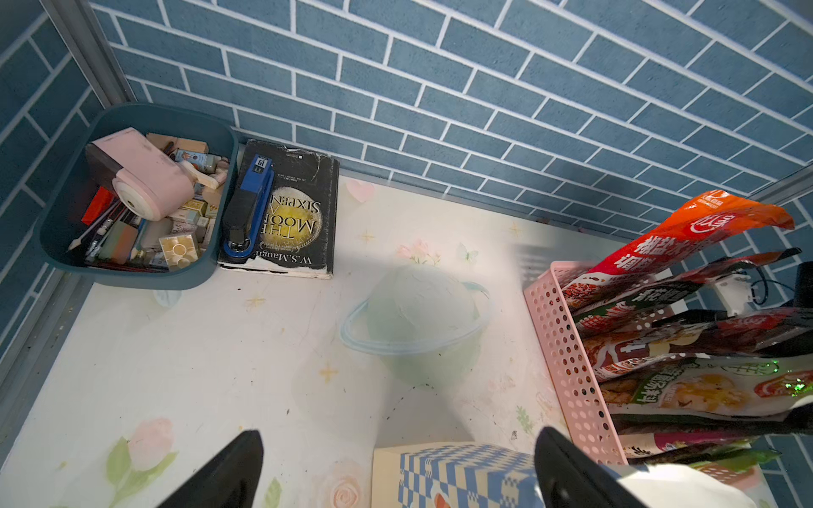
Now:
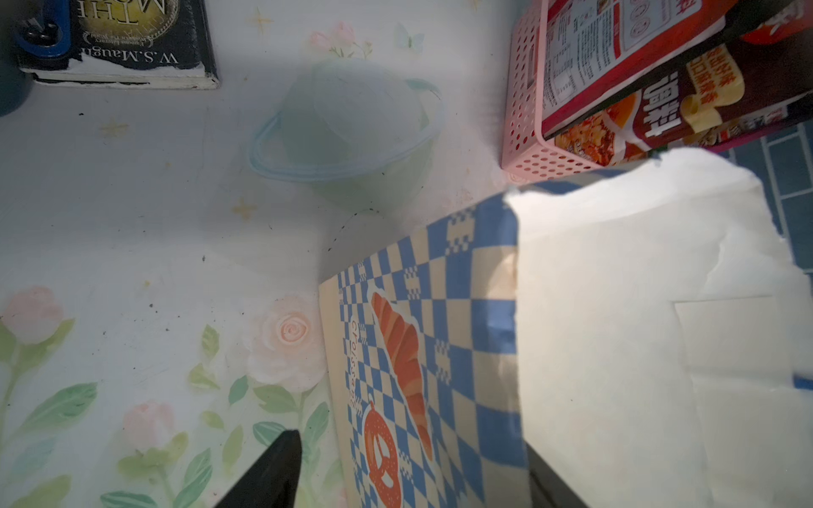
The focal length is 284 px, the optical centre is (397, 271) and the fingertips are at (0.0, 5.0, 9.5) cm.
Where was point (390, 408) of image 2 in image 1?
out of view
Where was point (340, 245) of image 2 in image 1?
[397, 415]
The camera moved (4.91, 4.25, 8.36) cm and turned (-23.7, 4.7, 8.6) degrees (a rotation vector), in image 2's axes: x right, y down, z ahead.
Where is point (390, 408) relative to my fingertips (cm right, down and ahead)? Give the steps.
In image 1: out of view, so can't triangulate
Depth by eye: about 12.9 cm
Right of the camera: about -0.3 cm
Down from the camera: about 5.8 cm
Offset = (right, down, depth) - fingertips = (-0.3, 5.8, 12.9) - (0.0, 5.0, 9.5) = (-0.3, 0.8, 3.4) cm
Between the fingers? no
